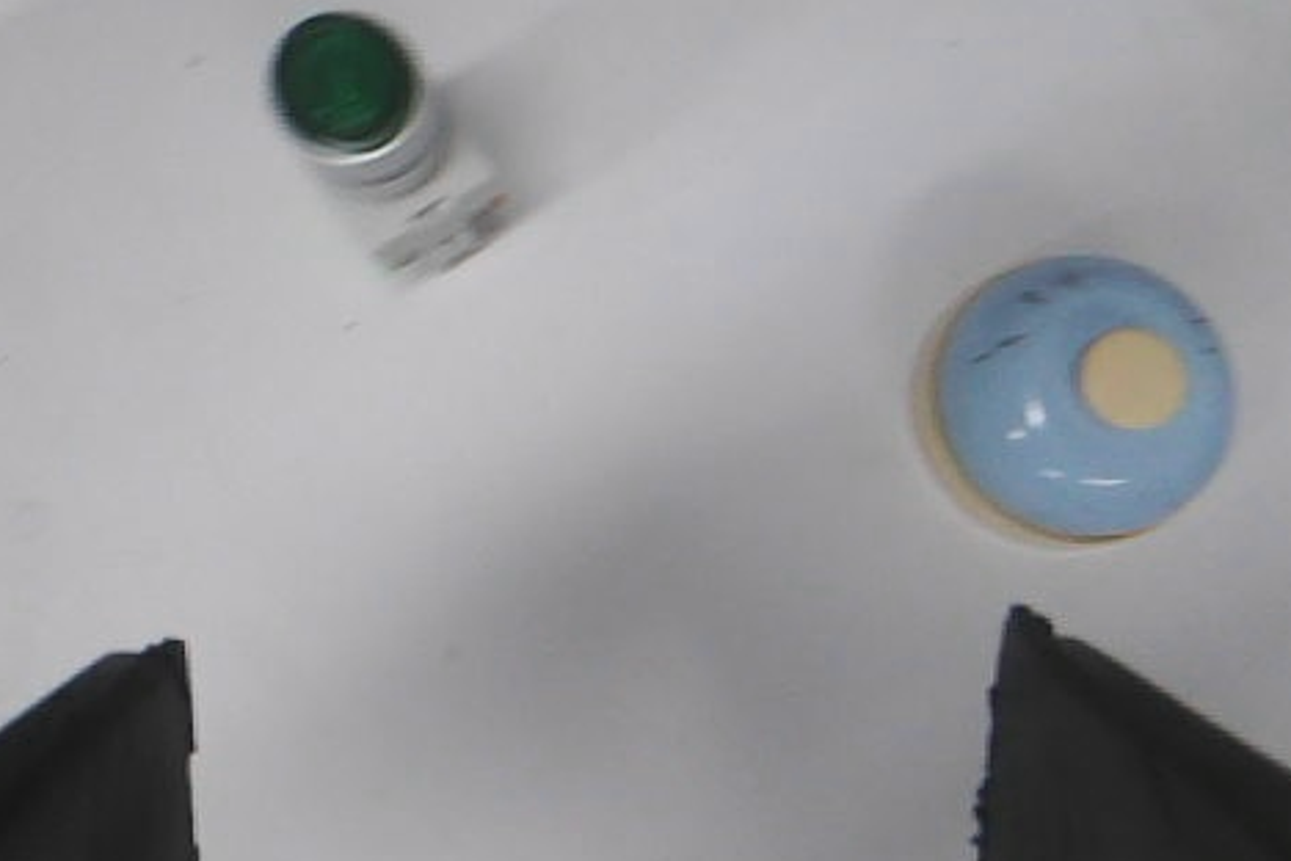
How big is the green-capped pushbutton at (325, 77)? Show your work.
True span ≈ 2.5 cm
Endpoints: (274, 67), (415, 95)
Span in the image = √((415 − 274)² + (95 − 67)²) = 144 px
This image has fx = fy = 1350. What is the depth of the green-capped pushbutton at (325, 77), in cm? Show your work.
Distance from the camera = focal length × true span / span in the image = 1350 × 2.5 / 144 = 23.4 cm
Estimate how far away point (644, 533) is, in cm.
29.8
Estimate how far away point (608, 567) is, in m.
0.298
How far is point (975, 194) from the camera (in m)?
0.303
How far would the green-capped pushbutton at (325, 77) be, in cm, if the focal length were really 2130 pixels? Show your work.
Distance from the camera = focal length × true span / span in the image = 2130 × 2.5 / 144 = 37.0 cm
